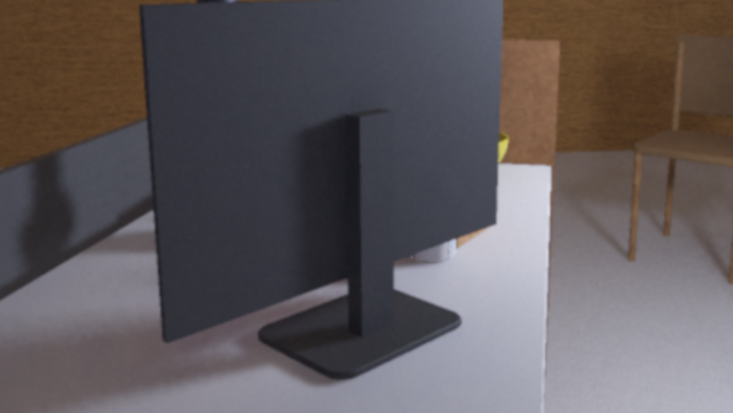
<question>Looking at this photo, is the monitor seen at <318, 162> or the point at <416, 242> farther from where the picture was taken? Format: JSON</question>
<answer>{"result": "point at <416, 242>"}</answer>
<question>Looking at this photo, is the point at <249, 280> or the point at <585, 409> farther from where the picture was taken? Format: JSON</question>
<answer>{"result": "point at <585, 409>"}</answer>
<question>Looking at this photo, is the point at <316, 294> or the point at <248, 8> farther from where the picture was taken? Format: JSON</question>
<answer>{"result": "point at <316, 294>"}</answer>
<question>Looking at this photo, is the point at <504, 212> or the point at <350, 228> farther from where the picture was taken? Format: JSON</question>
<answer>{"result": "point at <504, 212>"}</answer>
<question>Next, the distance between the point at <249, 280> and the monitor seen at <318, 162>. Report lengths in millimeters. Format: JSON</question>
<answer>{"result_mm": 151}</answer>
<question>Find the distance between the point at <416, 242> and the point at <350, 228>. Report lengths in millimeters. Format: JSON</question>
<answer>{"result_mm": 133}</answer>
